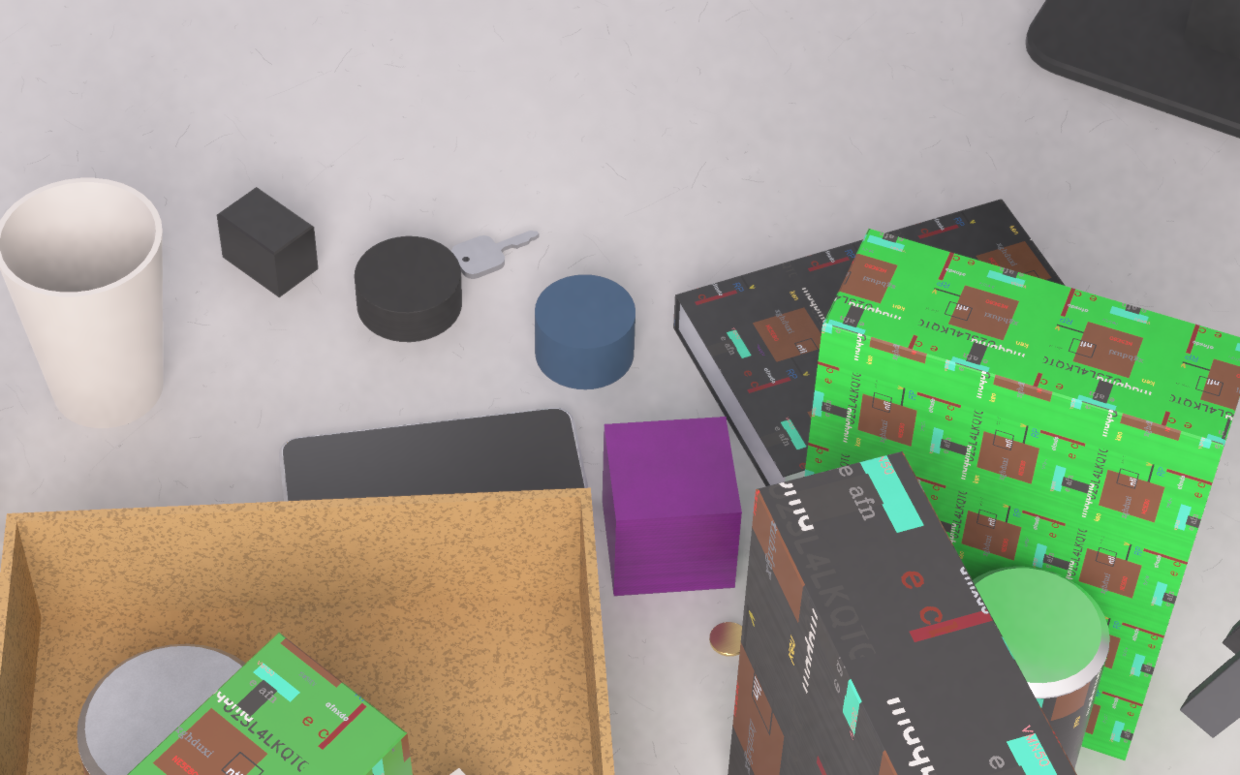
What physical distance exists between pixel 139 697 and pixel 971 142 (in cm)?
57.2

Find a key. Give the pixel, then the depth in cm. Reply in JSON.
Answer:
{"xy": [487, 253], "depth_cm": 133.1}

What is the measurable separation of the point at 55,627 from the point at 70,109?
0.357m

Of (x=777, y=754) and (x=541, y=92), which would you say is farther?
(x=541, y=92)

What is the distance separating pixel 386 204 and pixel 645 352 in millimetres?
174

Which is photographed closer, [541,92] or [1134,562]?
[1134,562]

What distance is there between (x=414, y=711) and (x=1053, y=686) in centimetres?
29.7

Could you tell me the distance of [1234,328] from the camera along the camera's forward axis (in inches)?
51.64

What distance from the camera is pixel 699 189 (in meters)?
1.372

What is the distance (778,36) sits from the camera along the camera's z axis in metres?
1.456

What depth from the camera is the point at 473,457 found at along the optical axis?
4.047 ft

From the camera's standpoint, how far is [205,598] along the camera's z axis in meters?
1.170

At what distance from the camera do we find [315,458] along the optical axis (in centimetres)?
123.1

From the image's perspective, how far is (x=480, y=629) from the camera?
1.172m

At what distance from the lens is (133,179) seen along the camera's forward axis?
4.486 ft

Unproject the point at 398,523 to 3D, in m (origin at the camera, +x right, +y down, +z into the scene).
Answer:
(-0.100, 0.061, 1.139)

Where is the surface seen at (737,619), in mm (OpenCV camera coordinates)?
(55, 109, 1183)

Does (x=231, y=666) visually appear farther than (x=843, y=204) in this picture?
No
